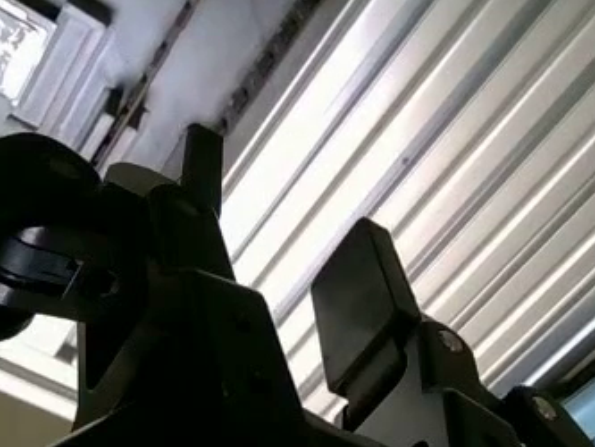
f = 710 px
What's nearer the camera in this picture, the spot at pixel column 306, row 394 or the slats at column 536, row 111?

The slats at column 536, row 111.

What's nearer the camera in this picture, the spot at pixel column 556, row 138 or the spot at pixel column 202, row 4?

The spot at pixel column 202, row 4.

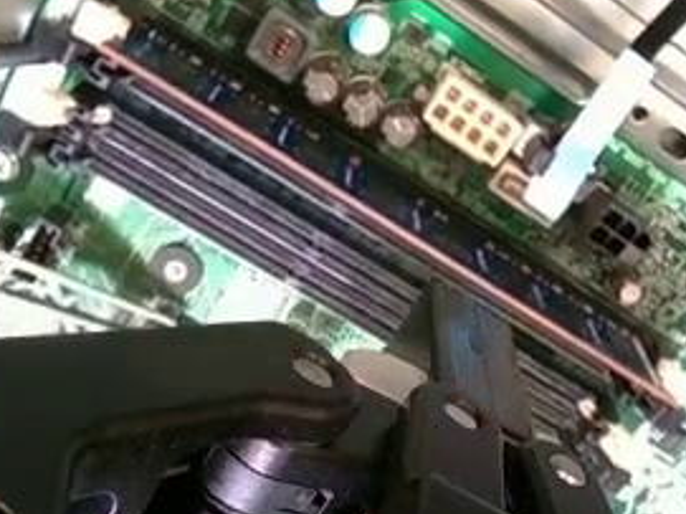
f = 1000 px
What's nearer the camera in this picture, the ram at column 358, row 198 or the spot at pixel column 573, row 497?

The spot at pixel column 573, row 497.

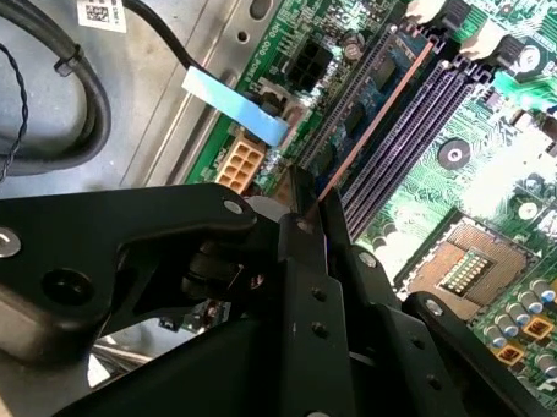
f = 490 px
What's nearer the camera in this picture, the ram at column 380, row 104 or the spot at pixel column 415, row 208?

The ram at column 380, row 104.

